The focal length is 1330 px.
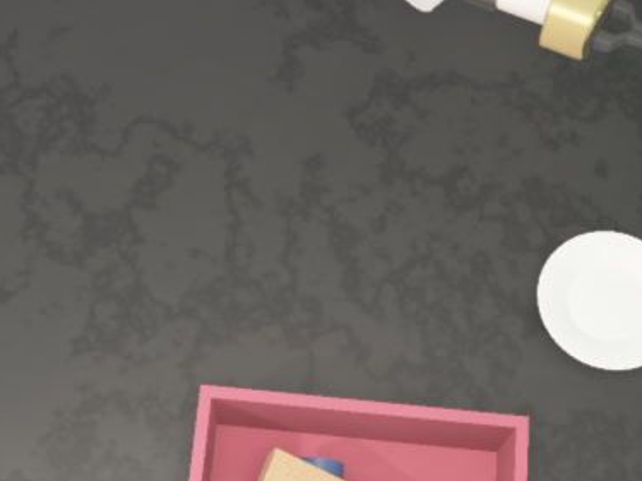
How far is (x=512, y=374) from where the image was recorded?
4.473 feet

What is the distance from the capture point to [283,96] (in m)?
1.463

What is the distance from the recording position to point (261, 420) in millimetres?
1295

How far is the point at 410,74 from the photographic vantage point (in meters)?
1.476

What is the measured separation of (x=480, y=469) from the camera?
1.326 meters

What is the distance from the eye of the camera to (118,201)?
1415mm

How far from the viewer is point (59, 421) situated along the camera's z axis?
4.372 feet

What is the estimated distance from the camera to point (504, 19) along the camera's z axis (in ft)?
4.929

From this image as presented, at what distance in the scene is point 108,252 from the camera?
1395 mm
